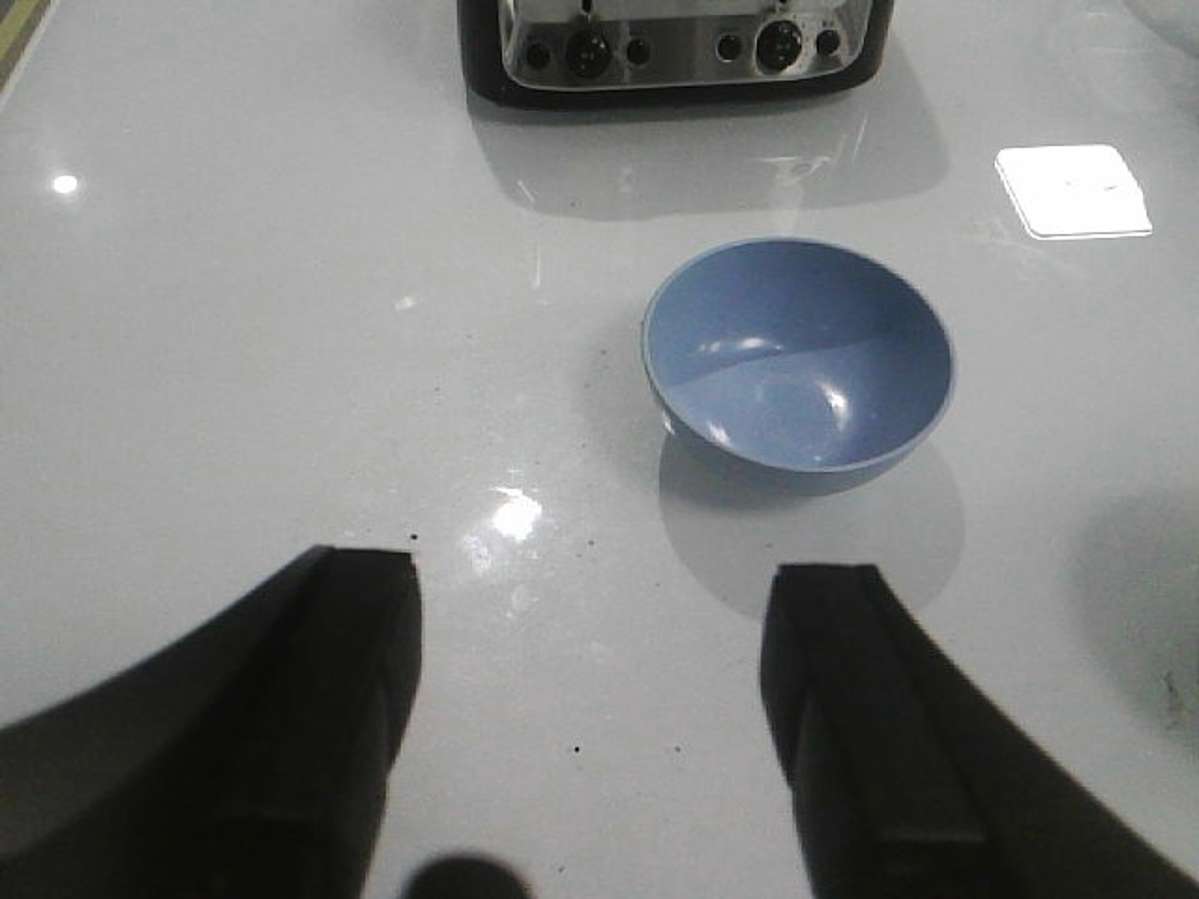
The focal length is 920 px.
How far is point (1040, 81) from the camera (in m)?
0.611
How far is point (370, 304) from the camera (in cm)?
49.0
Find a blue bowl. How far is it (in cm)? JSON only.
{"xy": [797, 356], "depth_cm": 45.8}
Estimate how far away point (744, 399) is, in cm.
44.6
